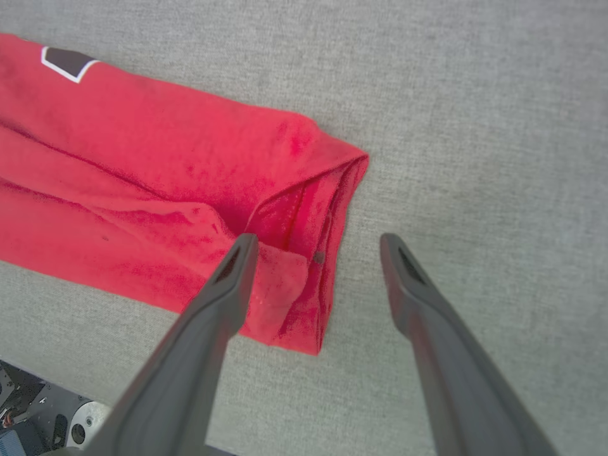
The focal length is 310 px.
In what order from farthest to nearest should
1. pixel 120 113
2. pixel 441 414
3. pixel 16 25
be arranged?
pixel 16 25 > pixel 120 113 > pixel 441 414

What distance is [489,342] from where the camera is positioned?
136 millimetres

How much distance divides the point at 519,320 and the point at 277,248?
11.3 centimetres

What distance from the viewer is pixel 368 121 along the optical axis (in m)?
0.14

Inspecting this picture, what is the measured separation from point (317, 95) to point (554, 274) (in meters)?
0.14

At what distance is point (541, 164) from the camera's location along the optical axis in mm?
130

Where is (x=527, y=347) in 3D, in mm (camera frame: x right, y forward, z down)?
(100, 133, 53)

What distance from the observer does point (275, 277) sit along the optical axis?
0.448 ft

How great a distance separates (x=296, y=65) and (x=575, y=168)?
13.6 centimetres

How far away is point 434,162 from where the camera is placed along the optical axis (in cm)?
13.9

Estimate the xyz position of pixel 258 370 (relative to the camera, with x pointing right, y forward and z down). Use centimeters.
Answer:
(-2.3, 16.0, 7.3)

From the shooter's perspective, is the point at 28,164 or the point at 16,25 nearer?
the point at 28,164

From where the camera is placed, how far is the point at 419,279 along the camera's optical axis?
8.6cm

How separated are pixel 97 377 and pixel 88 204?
0.11 metres

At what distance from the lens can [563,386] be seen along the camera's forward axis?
13.0cm

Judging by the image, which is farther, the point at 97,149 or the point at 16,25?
the point at 16,25

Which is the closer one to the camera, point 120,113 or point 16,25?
point 120,113

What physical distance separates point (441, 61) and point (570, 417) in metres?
0.17

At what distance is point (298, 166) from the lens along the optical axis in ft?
0.45

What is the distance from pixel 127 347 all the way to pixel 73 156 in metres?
0.11

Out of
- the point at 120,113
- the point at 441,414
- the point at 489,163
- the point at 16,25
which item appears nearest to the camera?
the point at 441,414

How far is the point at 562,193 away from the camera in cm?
12.9

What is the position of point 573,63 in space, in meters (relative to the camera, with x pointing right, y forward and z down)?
(0.120, 0.128, -0.074)
